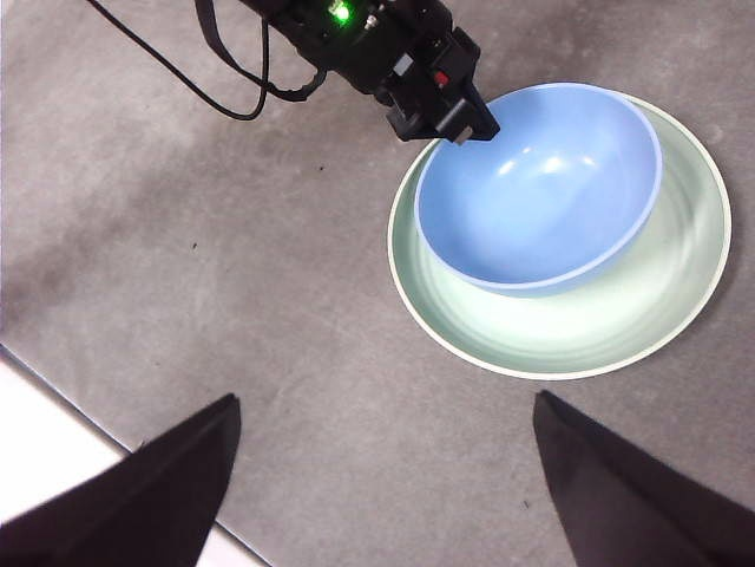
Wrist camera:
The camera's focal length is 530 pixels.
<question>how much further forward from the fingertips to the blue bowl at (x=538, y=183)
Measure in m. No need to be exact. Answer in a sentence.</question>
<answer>In the gripper's forward direction, the gap from the tips to the blue bowl at (x=538, y=183) measures 0.25 m.</answer>
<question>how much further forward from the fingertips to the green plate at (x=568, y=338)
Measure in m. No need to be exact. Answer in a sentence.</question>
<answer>In the gripper's forward direction, the gap from the tips to the green plate at (x=568, y=338) measures 0.18 m.</answer>
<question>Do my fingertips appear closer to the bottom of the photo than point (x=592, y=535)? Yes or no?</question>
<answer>No.</answer>
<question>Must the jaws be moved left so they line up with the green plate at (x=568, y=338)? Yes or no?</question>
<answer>No.</answer>
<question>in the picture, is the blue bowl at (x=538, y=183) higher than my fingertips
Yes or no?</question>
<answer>Yes.</answer>
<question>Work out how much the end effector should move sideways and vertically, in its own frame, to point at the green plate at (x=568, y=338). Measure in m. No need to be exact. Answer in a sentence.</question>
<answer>It's 0.11 m right and 0.07 m down in the gripper's frame.</answer>
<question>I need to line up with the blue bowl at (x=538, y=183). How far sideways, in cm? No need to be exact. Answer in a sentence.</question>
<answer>Taken left-right from the claw, the blue bowl at (x=538, y=183) is located 10 cm right.</answer>
